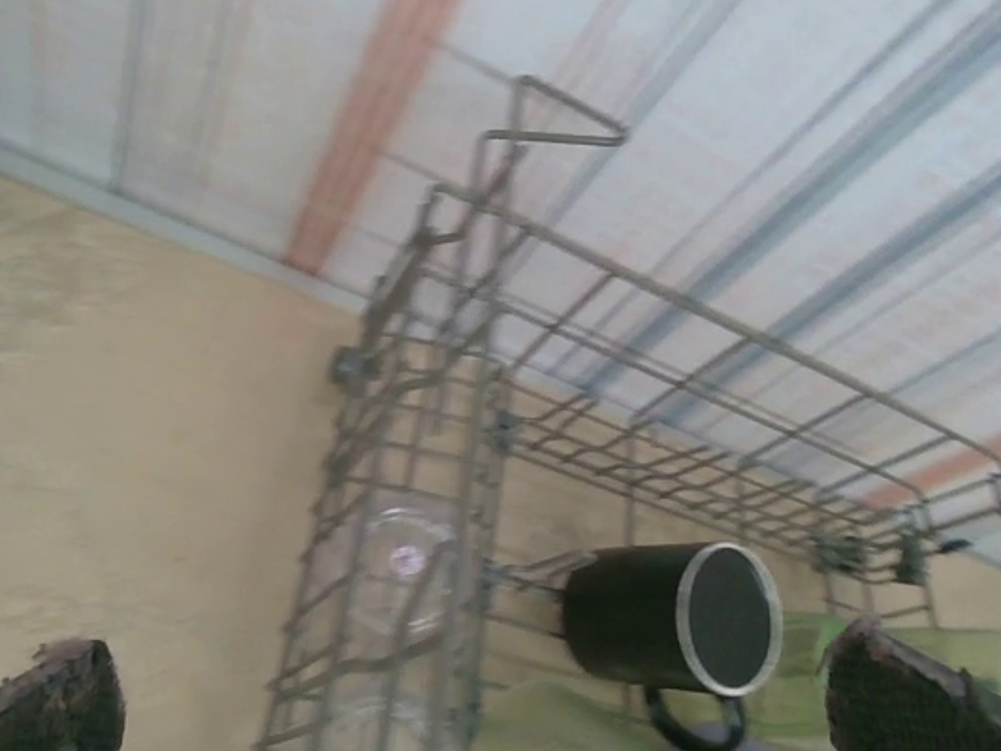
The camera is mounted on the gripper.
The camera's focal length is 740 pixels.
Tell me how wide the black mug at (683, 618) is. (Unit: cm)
12.4 cm.

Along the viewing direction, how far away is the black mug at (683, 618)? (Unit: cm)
38.4 cm.

